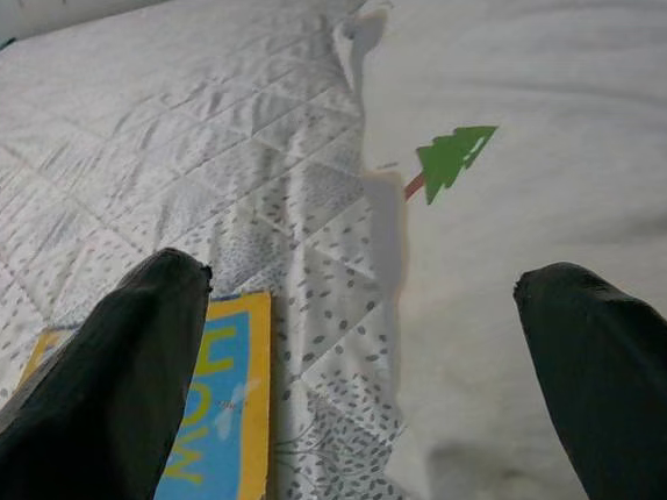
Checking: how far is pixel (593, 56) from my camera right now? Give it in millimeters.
210
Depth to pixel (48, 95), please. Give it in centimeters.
89.1
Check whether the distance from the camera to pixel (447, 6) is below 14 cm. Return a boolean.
False
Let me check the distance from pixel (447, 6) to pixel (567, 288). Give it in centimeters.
28.4
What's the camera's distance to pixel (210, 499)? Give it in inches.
10.2
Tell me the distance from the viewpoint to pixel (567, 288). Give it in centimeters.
8.5
